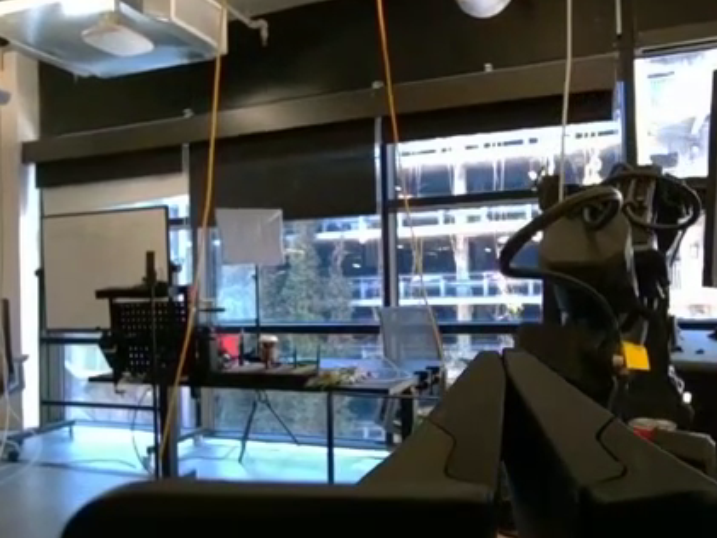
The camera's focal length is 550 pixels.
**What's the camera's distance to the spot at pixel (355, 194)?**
About 3.67 meters

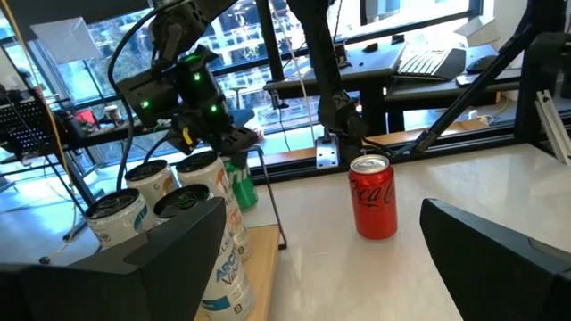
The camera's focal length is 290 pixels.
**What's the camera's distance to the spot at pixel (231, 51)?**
About 3.12 meters

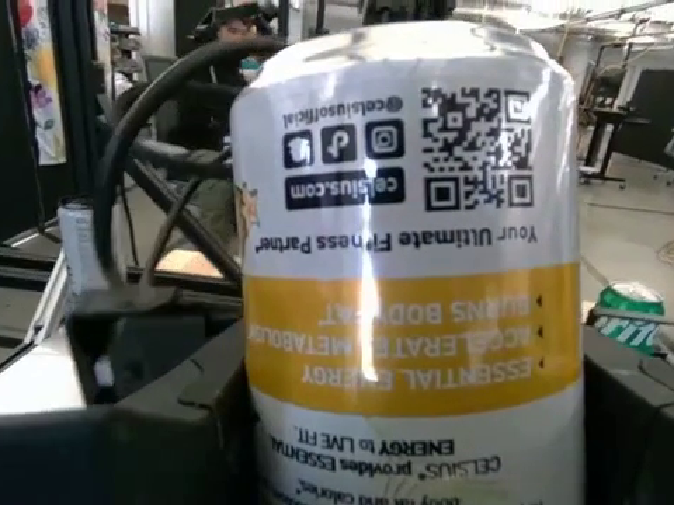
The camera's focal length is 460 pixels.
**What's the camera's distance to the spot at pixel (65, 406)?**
About 0.44 meters

